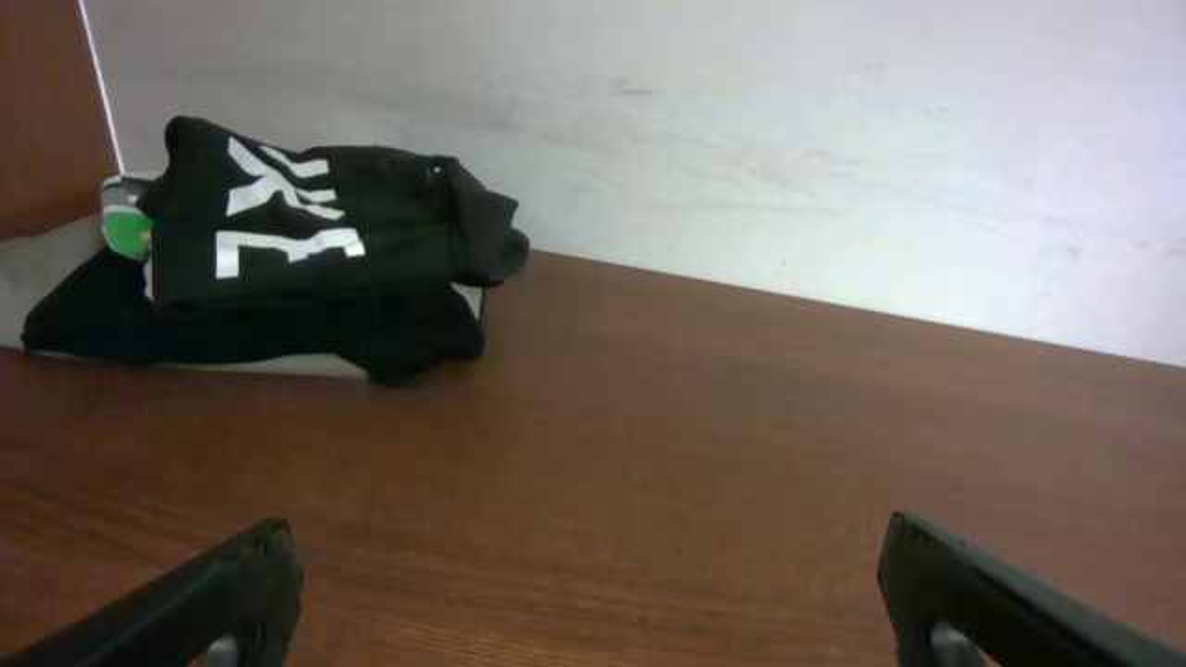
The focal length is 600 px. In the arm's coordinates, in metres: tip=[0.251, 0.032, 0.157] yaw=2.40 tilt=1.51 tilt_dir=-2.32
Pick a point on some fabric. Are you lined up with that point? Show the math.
Fabric: at (330, 223)
Where the gripper would land if lowered vertically: below the image
Gap right in the image: about -0.166 m
Gap up in the image: about 0.317 m
Image right, in the arm's axes = (cos(yaw), sin(yaw)) = (cos(2.40), sin(2.40)) = (-0.737, 0.675)
Image up, in the arm's axes = (-sin(yaw), cos(yaw)) = (-0.675, -0.737)
Move = gap right * image right + gap up * image up = -0.166 * (-0.737, 0.675) + 0.317 * (-0.675, -0.737) = (-0.092, -0.346) m
New position = tip + move = (0.251, 0.032) + (-0.092, -0.346) = (0.159, -0.314) m
Length of the move = sqrt((-0.092)^2 + (-0.346)^2) = 0.358 m
Lined up (within 0.02 m)? 0.358 >= 0.02, so no
